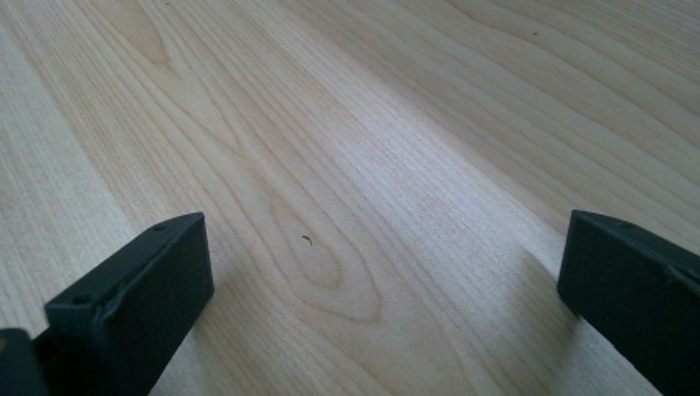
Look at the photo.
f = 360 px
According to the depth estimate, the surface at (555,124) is 9.1 cm from the camera.
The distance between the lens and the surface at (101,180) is 8.2 cm.
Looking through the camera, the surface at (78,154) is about 8.5 cm away.
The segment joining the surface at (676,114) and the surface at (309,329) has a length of 10.6 cm.
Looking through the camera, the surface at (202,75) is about 9.7 cm away.
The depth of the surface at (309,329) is 6.8 cm.
